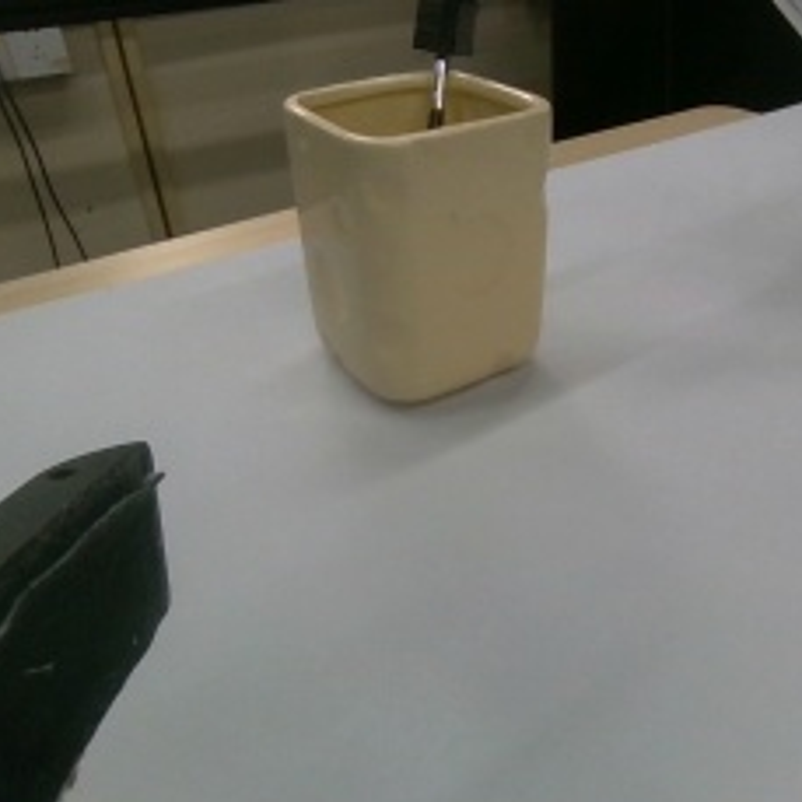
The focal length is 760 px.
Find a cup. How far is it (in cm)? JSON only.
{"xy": [422, 222], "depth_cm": 25.9}
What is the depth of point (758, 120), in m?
0.617
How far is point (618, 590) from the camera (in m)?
0.232
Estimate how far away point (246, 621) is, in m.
0.227
